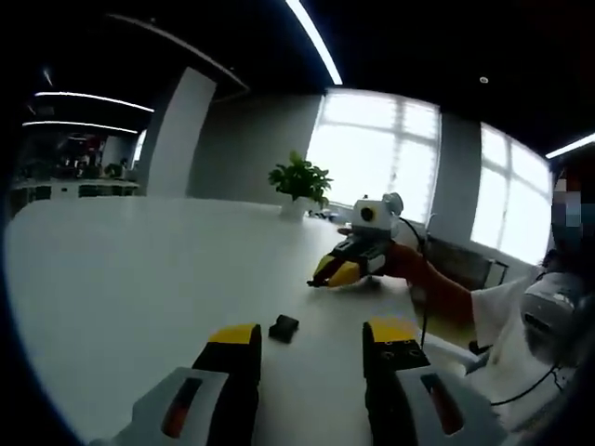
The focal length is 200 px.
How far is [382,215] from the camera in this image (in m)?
0.290

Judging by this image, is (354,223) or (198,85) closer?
(354,223)

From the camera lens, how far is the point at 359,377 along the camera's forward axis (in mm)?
108

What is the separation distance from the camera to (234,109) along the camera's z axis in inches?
111.40

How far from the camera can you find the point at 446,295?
279 mm

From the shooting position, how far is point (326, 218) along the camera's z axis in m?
1.473

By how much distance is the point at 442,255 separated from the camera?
174.3cm

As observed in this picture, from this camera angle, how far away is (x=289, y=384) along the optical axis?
9.5cm

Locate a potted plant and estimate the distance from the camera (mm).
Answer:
(299, 181), 1032 mm

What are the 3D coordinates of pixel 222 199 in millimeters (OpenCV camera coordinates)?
(-1348, -545, 2939)

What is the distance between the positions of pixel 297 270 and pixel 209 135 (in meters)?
3.768

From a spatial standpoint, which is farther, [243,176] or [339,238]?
[243,176]

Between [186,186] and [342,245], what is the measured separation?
9.448 feet

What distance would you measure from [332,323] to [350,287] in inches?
4.36

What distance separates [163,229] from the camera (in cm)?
33.6

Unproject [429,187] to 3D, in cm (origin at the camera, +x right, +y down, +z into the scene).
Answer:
(143.1, -53.2, 191.2)

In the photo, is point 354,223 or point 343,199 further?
point 343,199

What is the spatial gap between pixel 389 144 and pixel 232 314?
2477 millimetres

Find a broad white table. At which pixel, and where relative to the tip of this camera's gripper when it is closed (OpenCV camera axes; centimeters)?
(140, 279), offset (-18.3, 0.1, 3.4)
